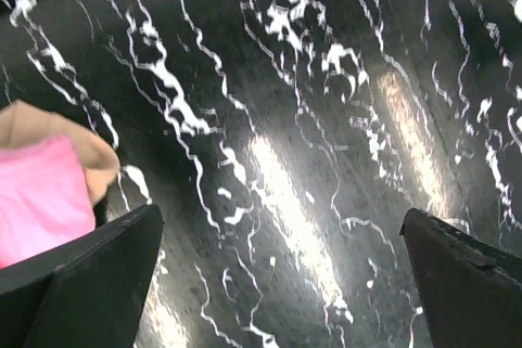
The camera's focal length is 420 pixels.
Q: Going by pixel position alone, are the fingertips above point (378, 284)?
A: Yes.
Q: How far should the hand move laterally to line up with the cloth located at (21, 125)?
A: Should be 17.8cm left.
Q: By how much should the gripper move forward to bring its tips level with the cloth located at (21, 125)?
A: I'd say 11.5cm.
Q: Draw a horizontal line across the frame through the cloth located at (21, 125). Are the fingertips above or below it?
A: The fingertips appear below the cloth located at (21, 125) in the frame.
